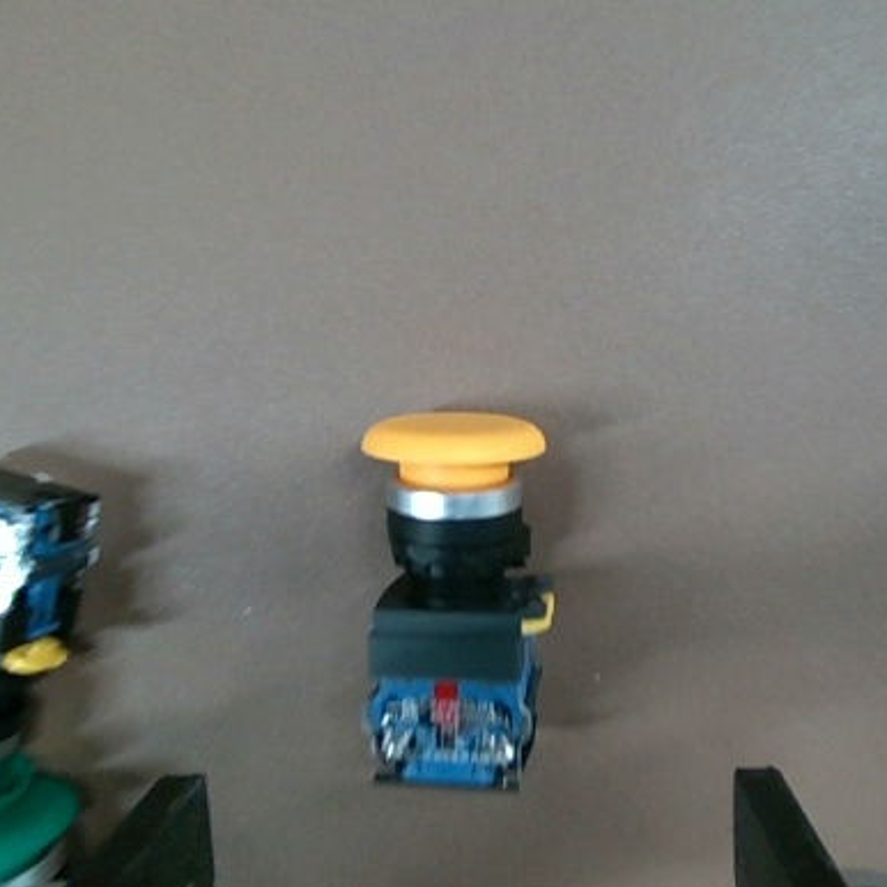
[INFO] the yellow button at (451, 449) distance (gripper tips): 2.6 inches
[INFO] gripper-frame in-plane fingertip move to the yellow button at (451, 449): 0.2 inches to the left, then 2.4 inches up
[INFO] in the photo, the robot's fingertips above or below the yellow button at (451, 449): below
